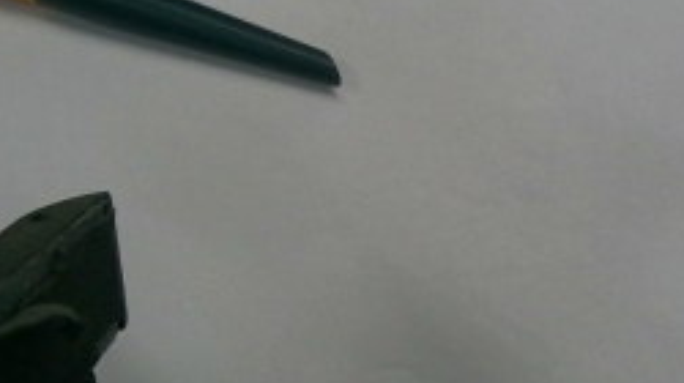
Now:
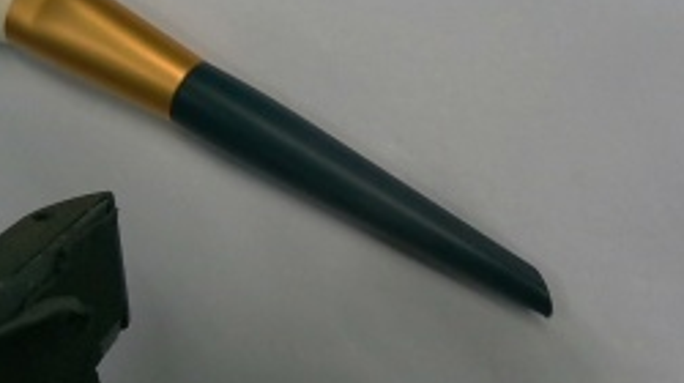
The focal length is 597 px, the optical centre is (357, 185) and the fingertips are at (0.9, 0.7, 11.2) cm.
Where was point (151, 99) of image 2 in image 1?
out of view
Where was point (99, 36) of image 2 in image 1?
out of view
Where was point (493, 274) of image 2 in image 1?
[294, 62]
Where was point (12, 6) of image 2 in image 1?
out of view
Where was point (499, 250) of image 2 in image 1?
[297, 43]
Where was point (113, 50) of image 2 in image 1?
out of view
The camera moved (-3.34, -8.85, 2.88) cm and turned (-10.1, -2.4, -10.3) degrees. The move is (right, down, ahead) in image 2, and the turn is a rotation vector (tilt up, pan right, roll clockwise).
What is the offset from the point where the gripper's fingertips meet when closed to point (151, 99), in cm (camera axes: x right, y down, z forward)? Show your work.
In image 1: out of view, so can't triangulate
Depth ≈ 13.8 cm
Right of the camera = (x - centre x) × depth / focal length = (151 - 357) × 13.8 / 597 = -4.8 cm
Down from the camera = (y - centre y) × depth / focal length = (99 - 185) × 13.8 / 597 = -2.0 cm
From the fingertips = (right, down, depth) - fingertips = (-4.8, -2.0, 13.8) - (0.9, 0.7, 11.2) = (-5.7, -2.7, 2.6) cm
Would closing now pinch that exact spot? no
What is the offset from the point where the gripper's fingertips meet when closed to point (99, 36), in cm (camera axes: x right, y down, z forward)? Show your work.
In image 1: out of view, so can't triangulate
Depth ≈ 13.8 cm
Right of the camera = (x - centre x) × depth / focal length = (99 - 357) × 13.8 / 597 = -6.0 cm
Down from the camera = (y - centre y) × depth / focal length = (36 - 185) × 13.8 / 597 = -3.4 cm
From the fingertips = (right, down, depth) - fingertips = (-6.0, -3.4, 13.8) - (0.9, 0.7, 11.2) = (-6.9, -4.1, 2.6) cm
Would closing now pinch that exact spot? no
